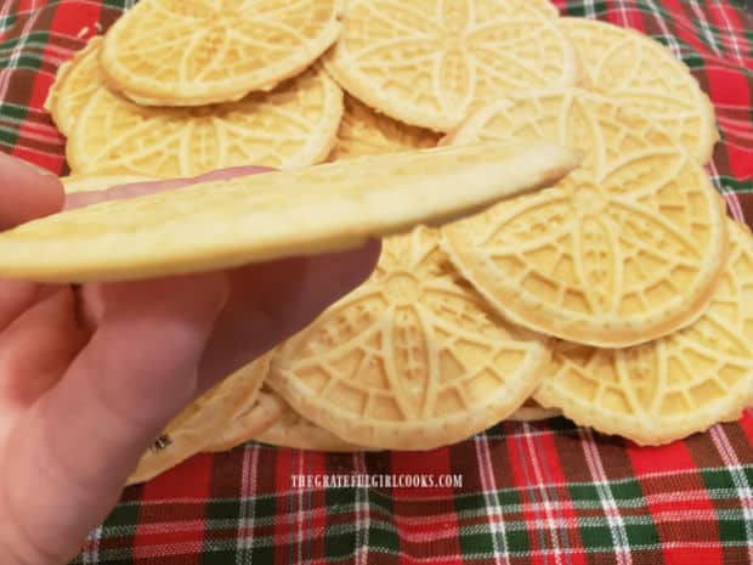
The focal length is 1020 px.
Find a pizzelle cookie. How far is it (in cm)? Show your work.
Location: (596, 227)
Opposite edges: (453, 142), (711, 295)
Size in pixels = sqrt((711 - 453)**2 + (295 - 142)**2) = 300 px
Actual size ~ 12.0 cm
Distance = focal length * actual size / size in pixels = 1020 * 12.0 / 300 = 40.8 cm
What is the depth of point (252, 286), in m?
0.294
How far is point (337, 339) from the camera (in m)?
0.397
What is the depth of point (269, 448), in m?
0.398
